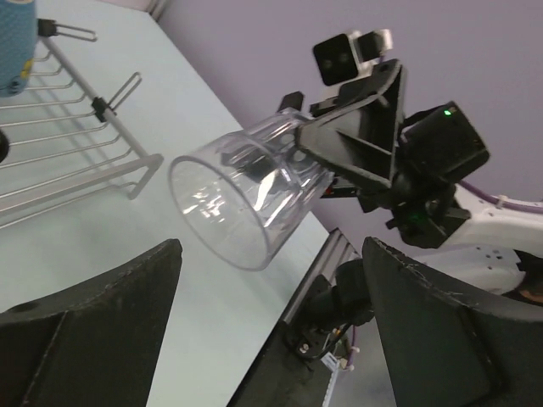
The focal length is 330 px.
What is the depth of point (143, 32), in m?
0.73
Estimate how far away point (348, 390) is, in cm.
54.4
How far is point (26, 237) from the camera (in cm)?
33.6
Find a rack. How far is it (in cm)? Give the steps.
Pixel: (74, 152)
Edge pixels: (46, 38), (82, 198)
Span in the image = sqrt((82 - 46)**2 + (198 - 38)**2) = 164 px
Physical span ~ 21.5 cm
Depth = focal length * physical span / span in the image = 330 * 21.5 / 164 = 43.3 cm
